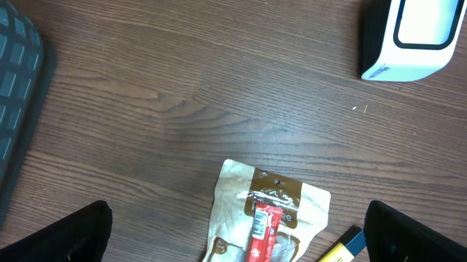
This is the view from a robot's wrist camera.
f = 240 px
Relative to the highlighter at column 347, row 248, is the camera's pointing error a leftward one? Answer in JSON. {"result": "yes"}
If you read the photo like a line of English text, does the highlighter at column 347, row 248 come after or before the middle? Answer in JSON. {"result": "after"}
